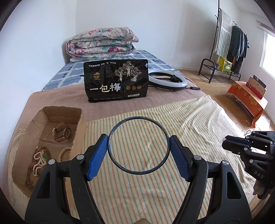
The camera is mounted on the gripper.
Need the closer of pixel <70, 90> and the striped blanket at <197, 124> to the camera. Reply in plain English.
The striped blanket at <197, 124> is nearer.
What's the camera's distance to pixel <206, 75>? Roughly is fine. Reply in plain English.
Approximately 1.78m.
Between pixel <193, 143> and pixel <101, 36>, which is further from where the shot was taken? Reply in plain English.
The more distant is pixel <101, 36>.
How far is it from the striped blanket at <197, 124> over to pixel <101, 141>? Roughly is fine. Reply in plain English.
Best guess: 0.33m.
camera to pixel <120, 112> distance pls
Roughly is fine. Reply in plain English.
Around 0.35m.
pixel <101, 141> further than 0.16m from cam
No
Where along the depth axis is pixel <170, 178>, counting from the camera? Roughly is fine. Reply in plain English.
Approximately 0.19m.
